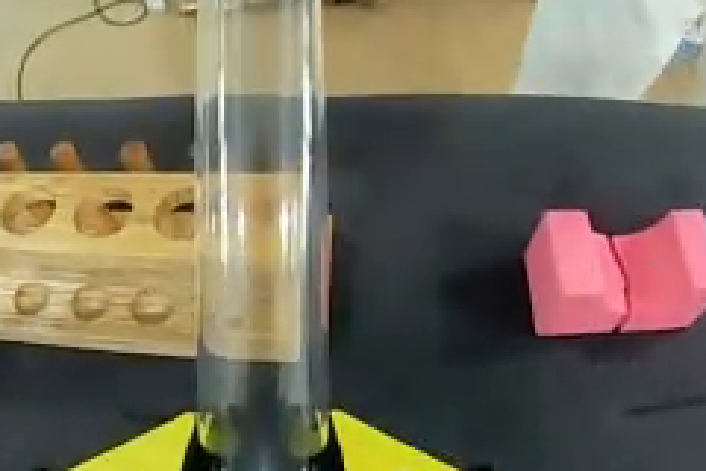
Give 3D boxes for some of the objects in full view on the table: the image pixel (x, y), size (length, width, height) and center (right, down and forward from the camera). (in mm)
- pink block: [575, 278], [43, 37, 40], [97, 20, 261] mm

